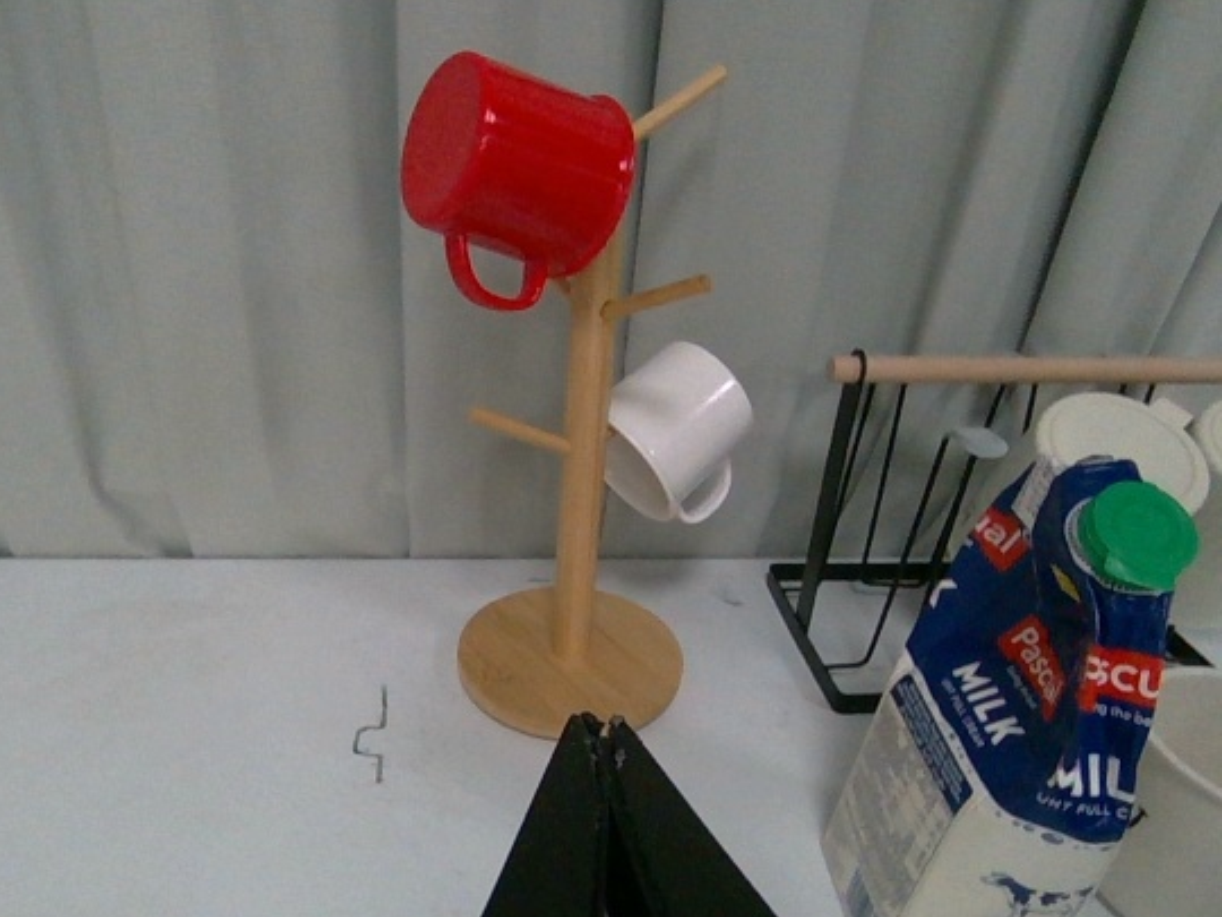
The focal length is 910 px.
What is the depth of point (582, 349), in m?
0.41
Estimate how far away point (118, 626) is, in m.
0.54
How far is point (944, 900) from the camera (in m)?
0.31
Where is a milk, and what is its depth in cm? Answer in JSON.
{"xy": [1008, 757], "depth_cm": 28.6}
